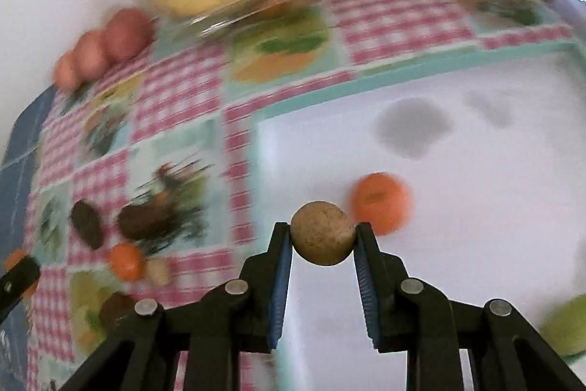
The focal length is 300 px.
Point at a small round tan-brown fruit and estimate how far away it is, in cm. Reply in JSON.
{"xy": [322, 233], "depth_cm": 10.6}
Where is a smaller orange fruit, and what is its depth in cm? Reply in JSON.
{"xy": [380, 203], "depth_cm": 16.3}
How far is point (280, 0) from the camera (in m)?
0.264
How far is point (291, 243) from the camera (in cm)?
11.2
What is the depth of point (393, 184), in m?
0.168
